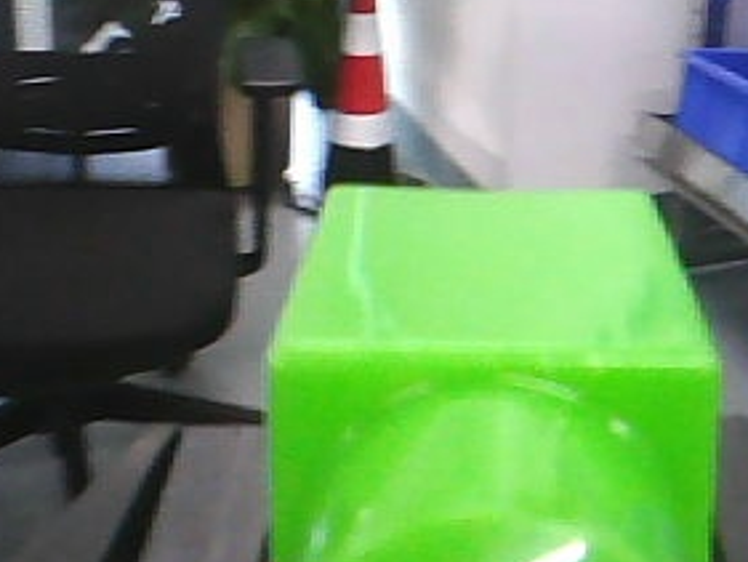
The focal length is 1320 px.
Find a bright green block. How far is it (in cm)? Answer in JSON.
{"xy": [493, 323], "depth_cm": 9.0}
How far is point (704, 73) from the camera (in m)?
2.20
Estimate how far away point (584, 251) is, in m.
0.10
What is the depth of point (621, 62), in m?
2.41
